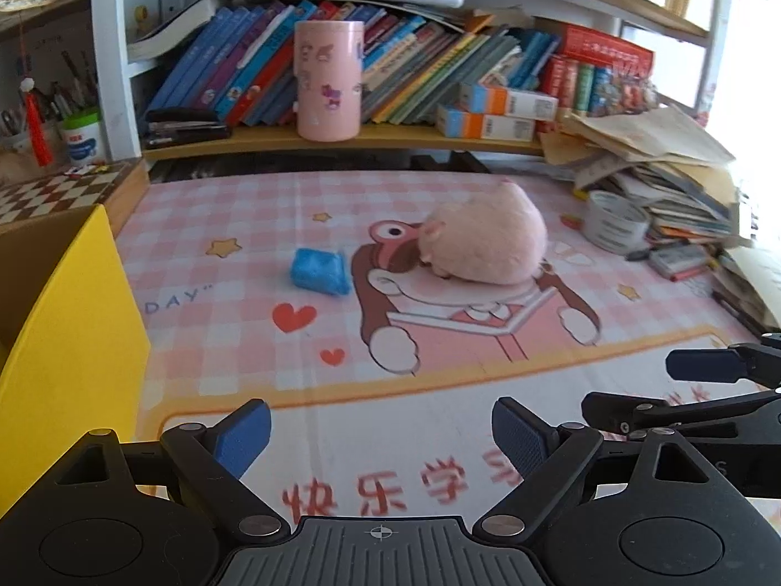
Operator: From the camera's view, to catch the pink plush toy before it topples sideways into the gray tape roll, put the support on its left or right side?
Robot: right
Operator: If you covered the left half of this photo with your hand, would most of the gray tape roll still be visible?
Robot: yes
